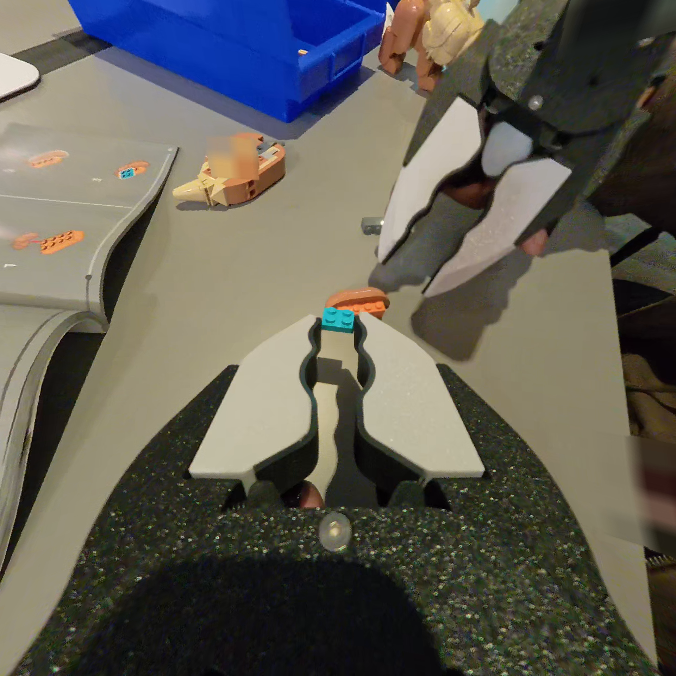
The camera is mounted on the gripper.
Is the surface at (110, 390) in front of the surface at (265, 563), as seen from the camera? True or false?
=> False.
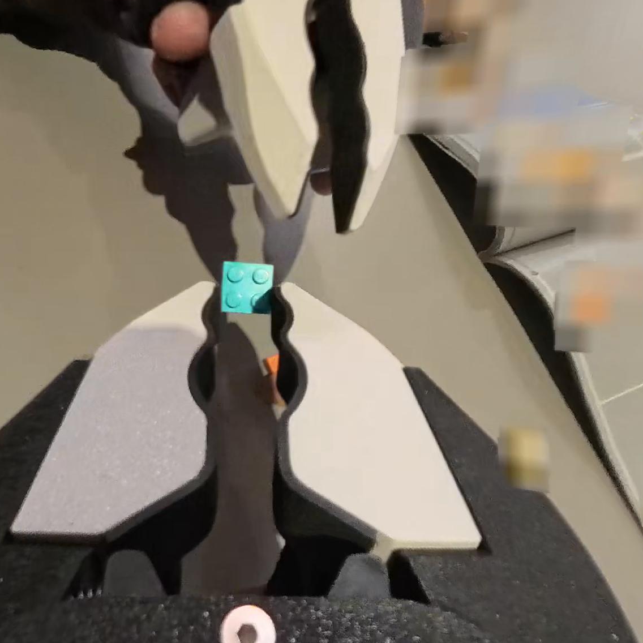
Is the surface at (619, 565) in front of the surface at (201, 461), as seen from the camera? True or false?
=> False.
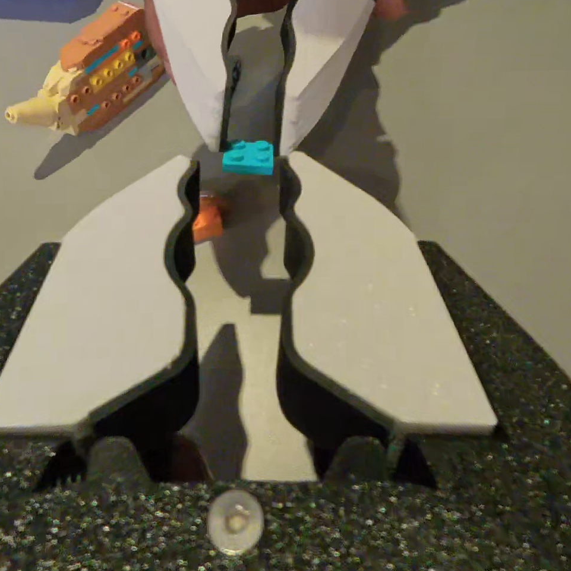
Is the surface at (352, 337) in front of the surface at (484, 245), as seen from the camera? True or false?
=> True.
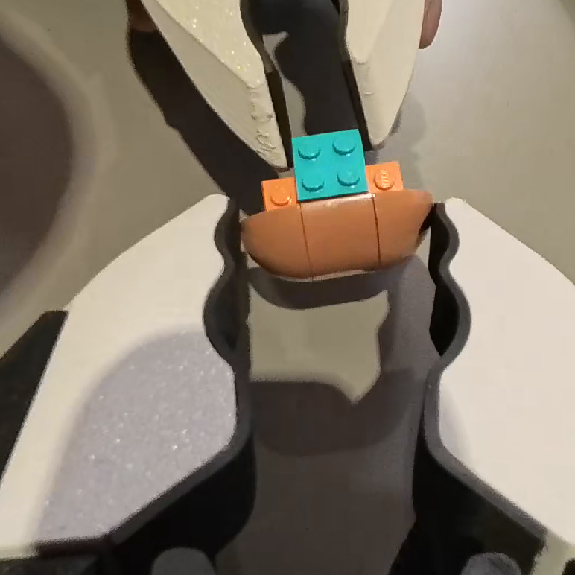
Is the surface at (520, 431) in front of the surface at (540, 34), as seen from the camera? True or false?
=> True.
